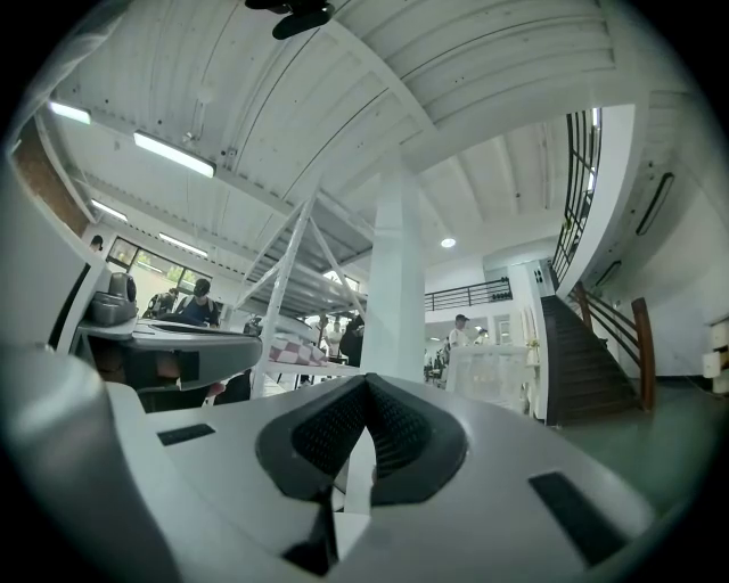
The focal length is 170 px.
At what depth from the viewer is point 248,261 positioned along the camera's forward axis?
3410 millimetres

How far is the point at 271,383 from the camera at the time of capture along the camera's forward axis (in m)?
1.653

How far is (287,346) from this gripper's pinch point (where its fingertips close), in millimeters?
751

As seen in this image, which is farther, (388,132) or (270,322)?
(388,132)

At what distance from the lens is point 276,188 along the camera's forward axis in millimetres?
1882

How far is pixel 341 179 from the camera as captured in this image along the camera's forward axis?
1.763 m

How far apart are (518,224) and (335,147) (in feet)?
17.881

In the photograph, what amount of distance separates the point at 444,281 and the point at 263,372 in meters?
6.308

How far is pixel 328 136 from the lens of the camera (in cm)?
129.3

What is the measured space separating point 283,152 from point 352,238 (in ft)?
4.506

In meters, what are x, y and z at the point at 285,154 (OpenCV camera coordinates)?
(-0.842, -1.446, 1.456)

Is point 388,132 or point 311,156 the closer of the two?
point 388,132

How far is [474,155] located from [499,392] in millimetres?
3852

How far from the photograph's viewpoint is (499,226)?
416.1 centimetres

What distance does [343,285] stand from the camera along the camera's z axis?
88.6 centimetres

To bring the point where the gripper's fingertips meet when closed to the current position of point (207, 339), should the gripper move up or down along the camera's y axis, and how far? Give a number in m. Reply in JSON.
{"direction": "up", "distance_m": 0.022}

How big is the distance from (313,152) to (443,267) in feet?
18.875

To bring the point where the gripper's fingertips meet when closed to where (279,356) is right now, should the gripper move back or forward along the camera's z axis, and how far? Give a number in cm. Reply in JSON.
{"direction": "forward", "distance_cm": 53.5}

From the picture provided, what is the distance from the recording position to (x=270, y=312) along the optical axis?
56.8 cm

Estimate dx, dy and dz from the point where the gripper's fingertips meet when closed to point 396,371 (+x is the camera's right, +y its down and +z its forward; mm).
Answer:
(137, 276, 540)

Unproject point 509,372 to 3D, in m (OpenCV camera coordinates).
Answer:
(0.775, 0.443, 0.704)

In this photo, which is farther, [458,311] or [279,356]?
[458,311]

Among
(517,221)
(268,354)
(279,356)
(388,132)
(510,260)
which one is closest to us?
(268,354)

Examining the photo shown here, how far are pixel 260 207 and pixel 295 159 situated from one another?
105.1cm

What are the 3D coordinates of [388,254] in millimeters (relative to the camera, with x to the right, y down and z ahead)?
(131, -191, 907)

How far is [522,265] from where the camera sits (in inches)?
167.04

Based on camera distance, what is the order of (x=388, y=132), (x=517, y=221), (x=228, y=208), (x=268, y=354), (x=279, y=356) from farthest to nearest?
1. (x=517, y=221)
2. (x=228, y=208)
3. (x=388, y=132)
4. (x=279, y=356)
5. (x=268, y=354)
